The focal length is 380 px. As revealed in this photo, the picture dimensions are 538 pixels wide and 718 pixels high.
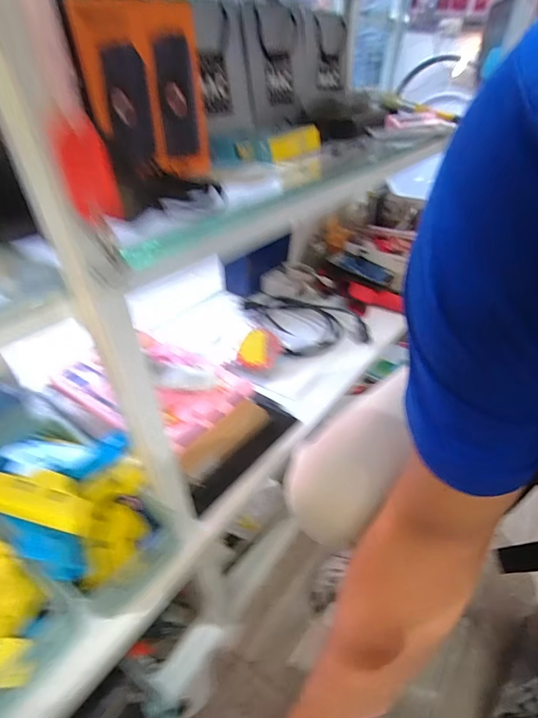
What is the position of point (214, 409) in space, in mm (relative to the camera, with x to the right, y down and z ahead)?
(-69, 75, 535)

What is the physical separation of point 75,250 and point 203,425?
326 millimetres

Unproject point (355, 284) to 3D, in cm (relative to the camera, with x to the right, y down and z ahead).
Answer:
(19.7, -15.2, 83.6)

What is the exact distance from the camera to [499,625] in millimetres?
590

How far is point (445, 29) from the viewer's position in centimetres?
207.3

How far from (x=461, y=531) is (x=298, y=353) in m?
0.462

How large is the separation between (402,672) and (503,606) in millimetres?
500

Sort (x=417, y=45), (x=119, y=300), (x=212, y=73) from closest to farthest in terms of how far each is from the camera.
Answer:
(x=119, y=300)
(x=212, y=73)
(x=417, y=45)

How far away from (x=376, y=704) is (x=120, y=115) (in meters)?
0.638

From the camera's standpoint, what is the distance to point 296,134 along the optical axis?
60.3cm

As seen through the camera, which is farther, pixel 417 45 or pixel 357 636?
pixel 417 45

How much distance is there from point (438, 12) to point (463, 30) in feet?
0.507

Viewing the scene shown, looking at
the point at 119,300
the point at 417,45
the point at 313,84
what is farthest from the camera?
the point at 417,45

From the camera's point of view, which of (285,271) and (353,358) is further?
(285,271)

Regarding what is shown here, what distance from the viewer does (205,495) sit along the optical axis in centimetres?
47.4

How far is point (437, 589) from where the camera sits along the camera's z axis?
10.73 inches

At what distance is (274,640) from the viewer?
595 mm

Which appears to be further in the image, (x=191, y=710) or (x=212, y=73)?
(x=212, y=73)

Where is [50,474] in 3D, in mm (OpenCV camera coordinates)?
(-203, 114, 380)

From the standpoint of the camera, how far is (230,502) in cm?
47.6

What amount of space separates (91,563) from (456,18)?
9.104 ft

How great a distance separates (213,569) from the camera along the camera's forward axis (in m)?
0.613

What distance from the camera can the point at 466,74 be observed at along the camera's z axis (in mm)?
2167
